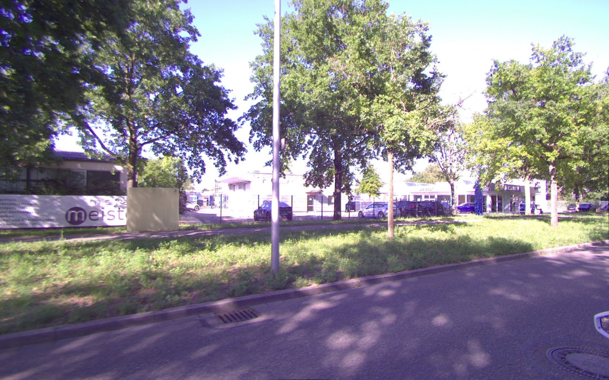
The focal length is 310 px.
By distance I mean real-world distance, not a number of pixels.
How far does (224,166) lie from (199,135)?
2.48 meters

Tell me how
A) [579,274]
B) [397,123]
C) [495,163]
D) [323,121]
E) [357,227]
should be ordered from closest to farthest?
1. [579,274]
2. [397,123]
3. [323,121]
4. [357,227]
5. [495,163]

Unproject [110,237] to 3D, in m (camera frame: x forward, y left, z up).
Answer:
(9.43, 5.92, -1.32)

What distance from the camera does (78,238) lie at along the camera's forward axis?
29.0 feet

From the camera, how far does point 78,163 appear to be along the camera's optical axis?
67.6 ft

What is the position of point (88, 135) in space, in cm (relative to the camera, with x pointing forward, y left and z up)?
(1623, 1135, 286)

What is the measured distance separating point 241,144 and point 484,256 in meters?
12.1

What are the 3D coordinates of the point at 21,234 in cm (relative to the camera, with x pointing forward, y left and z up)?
(1061, 969, -138)

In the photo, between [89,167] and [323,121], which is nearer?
[323,121]

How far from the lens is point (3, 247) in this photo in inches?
296

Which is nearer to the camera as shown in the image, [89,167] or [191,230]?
[191,230]

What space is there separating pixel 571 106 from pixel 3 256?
22.4 metres

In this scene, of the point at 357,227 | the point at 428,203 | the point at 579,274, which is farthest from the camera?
the point at 428,203

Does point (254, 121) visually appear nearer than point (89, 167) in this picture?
Yes

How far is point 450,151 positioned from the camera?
90.2 ft

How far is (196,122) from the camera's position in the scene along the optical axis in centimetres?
1723

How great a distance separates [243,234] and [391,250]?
16.9 ft

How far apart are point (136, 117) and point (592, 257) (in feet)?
51.6

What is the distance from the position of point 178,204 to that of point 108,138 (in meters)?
5.80

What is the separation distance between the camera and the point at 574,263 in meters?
7.38

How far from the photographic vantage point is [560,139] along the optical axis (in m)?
15.6

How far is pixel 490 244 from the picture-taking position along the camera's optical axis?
27.6ft

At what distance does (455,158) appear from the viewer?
2625 centimetres
